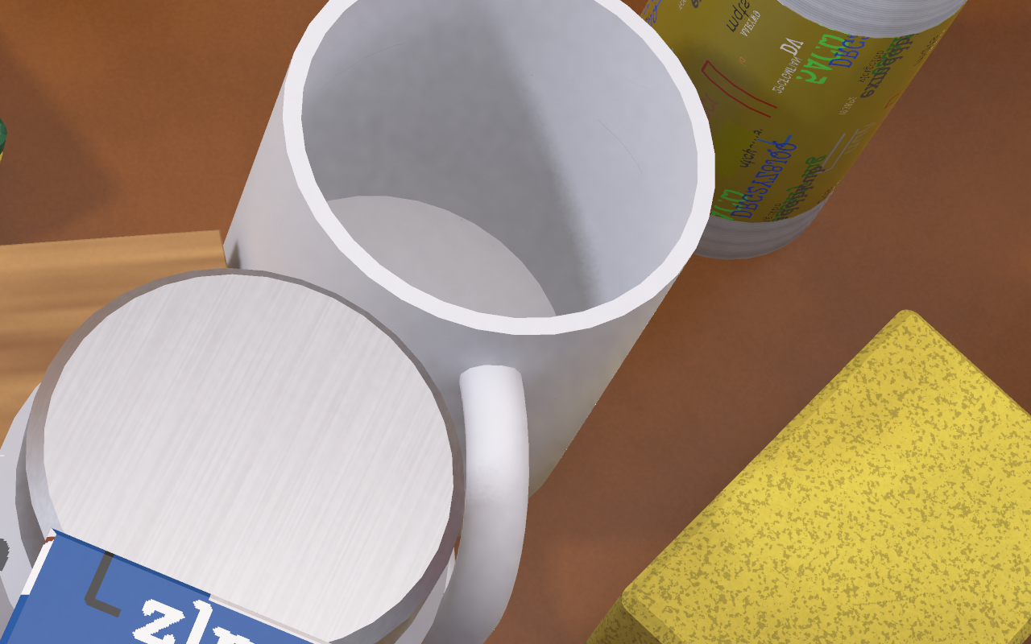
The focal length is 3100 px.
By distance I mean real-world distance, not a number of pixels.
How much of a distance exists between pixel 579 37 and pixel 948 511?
107mm

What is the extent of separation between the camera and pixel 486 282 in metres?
0.577

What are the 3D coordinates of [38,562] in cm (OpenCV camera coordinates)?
(-4.9, 2.4, 31.5)

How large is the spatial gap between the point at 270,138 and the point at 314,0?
0.348 ft

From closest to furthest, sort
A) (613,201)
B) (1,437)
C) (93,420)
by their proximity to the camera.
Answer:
(93,420)
(1,437)
(613,201)

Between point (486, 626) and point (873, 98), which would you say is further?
point (873, 98)

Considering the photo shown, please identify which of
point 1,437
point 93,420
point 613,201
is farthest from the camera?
point 613,201

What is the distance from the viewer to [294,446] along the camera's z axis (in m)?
0.396

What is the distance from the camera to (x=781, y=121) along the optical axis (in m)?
0.554

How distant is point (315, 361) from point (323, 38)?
0.361ft

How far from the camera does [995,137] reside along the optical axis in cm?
62.9

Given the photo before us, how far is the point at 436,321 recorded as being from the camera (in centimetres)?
48.1

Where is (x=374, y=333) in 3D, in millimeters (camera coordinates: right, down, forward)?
(-19, 2, 407)

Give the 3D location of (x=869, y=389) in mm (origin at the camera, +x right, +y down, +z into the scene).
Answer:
(63, 12, 555)

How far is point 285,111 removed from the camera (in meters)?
0.490

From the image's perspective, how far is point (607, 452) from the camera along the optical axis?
572 millimetres

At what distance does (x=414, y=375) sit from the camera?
40.5cm

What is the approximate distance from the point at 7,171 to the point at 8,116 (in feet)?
0.038

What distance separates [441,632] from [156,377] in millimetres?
117

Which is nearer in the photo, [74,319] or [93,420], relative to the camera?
[93,420]

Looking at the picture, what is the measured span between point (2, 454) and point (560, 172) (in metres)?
0.172

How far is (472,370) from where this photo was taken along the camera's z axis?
49.2 cm
